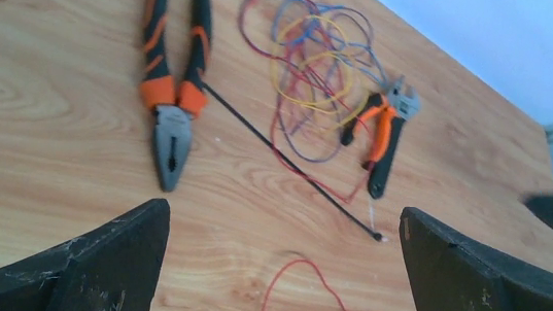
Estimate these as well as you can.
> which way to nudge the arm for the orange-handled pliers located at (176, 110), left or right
left
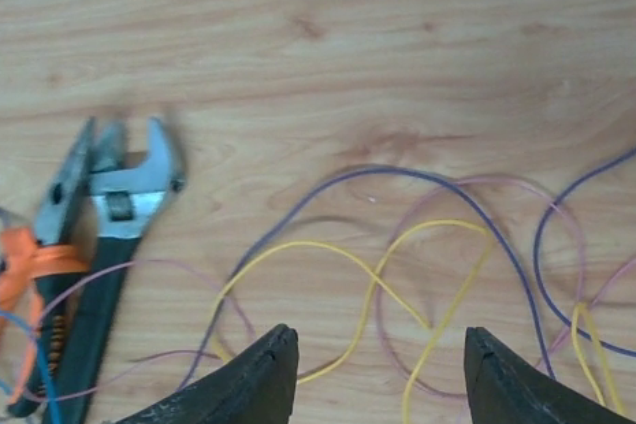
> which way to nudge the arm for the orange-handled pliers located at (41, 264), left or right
left
